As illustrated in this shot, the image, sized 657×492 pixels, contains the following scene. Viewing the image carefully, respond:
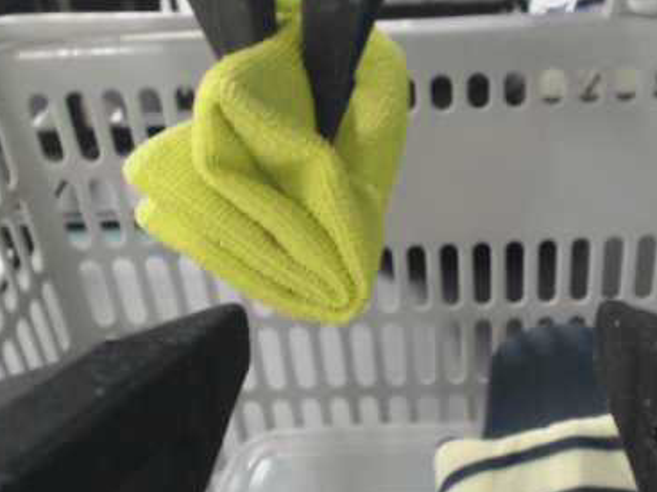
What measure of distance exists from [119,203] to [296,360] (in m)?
0.109

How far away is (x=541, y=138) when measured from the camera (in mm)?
481

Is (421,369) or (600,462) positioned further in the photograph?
(421,369)

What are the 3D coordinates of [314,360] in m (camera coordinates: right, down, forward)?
(-0.007, 0.053, 0.537)

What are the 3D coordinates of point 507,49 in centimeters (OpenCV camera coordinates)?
(7.0, -7.7, 45.7)

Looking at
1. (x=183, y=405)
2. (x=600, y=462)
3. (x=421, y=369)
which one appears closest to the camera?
(x=183, y=405)

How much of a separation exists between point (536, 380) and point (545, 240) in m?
0.070

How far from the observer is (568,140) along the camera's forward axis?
48.0 centimetres

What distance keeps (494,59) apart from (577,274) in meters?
0.122

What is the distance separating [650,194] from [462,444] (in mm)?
164

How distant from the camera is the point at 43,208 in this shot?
20.25 inches

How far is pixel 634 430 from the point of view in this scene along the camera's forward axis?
0.448ft

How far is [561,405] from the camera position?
454 mm

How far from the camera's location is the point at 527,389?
46.6 centimetres

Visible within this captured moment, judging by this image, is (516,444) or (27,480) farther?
(516,444)

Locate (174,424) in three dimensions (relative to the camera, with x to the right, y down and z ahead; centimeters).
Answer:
(-1.7, 1.9, 12.6)

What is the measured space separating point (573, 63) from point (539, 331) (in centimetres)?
11.5

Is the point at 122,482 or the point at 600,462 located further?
the point at 600,462

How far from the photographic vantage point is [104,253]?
53.8 centimetres

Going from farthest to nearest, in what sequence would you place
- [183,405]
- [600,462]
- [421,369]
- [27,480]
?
[421,369]
[600,462]
[183,405]
[27,480]

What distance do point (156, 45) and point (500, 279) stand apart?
0.177 m

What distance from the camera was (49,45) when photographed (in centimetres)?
48.2

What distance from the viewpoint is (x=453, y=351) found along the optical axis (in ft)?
1.748
